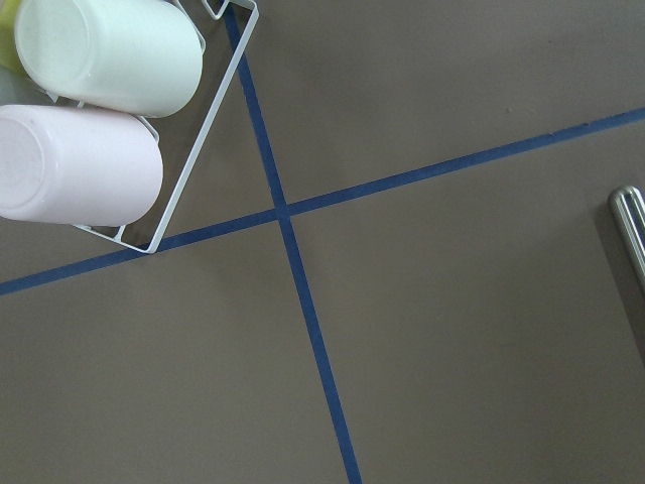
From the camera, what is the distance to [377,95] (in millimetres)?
399

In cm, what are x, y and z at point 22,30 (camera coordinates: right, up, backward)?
(-15.6, 11.1, -24.2)

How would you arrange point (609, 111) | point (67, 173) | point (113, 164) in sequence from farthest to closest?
1. point (609, 111)
2. point (113, 164)
3. point (67, 173)

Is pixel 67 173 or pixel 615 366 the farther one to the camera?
pixel 615 366

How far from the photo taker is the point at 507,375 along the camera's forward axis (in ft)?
1.239

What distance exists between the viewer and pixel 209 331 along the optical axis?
38.3 centimetres

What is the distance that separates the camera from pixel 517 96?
0.398 metres

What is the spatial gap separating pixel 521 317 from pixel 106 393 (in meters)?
0.343

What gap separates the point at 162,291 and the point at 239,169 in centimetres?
11.9

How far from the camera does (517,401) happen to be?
37.6 cm

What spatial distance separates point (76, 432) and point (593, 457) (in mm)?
415

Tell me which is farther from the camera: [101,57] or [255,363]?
[255,363]

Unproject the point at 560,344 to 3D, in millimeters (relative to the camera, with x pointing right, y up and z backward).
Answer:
(193, -81, -379)

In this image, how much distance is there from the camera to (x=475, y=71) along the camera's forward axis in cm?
40.0

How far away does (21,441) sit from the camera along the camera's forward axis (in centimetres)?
37.7

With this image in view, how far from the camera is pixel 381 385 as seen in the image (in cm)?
37.8

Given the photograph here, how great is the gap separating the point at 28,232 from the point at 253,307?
0.199m

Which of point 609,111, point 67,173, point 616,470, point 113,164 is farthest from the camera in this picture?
point 609,111

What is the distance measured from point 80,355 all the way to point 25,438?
0.079 meters

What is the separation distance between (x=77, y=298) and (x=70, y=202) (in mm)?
172

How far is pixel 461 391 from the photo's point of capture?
14.83 inches

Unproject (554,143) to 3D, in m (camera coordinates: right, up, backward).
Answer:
(0.195, 0.085, -0.394)

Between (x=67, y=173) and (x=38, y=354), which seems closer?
(x=67, y=173)
